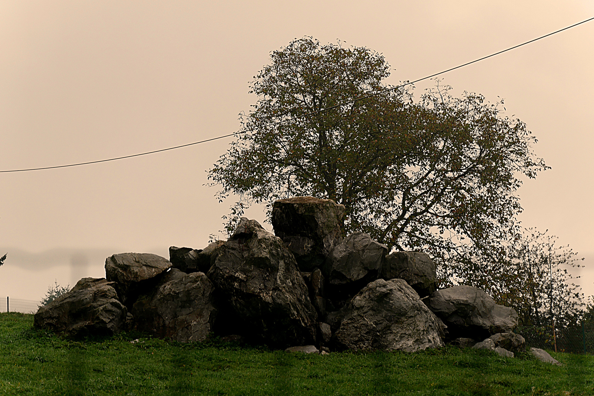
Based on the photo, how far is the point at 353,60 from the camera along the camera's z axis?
1346 inches

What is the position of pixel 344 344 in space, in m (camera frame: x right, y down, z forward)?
(1.64, 5.05, 19.72)

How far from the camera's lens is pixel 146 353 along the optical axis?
59.6ft

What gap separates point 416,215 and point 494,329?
35.7ft

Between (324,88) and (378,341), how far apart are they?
17826 millimetres

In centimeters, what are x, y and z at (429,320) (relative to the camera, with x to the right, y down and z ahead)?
(475, 440, 2047)

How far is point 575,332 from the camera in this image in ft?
109

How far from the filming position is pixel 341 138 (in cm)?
3222

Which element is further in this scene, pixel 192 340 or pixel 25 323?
pixel 25 323

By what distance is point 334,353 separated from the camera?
19.1 m

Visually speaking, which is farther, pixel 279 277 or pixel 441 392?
pixel 279 277

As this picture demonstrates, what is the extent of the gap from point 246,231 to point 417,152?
46.3ft

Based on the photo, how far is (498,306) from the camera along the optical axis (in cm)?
2317

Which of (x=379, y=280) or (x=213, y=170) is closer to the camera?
(x=379, y=280)

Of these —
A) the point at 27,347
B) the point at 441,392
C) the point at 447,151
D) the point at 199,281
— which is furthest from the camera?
the point at 447,151

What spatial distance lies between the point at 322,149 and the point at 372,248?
10.6 metres

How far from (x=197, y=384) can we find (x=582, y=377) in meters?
11.3

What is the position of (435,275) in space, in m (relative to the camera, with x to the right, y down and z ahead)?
(5.70, 3.21, 23.52)

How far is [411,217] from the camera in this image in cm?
3148

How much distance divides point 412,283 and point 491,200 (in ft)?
35.1

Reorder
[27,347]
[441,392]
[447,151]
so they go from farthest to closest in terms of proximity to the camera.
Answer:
[447,151] → [27,347] → [441,392]

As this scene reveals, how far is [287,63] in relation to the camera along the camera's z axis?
34.8 meters

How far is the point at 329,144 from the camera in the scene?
31.8 m
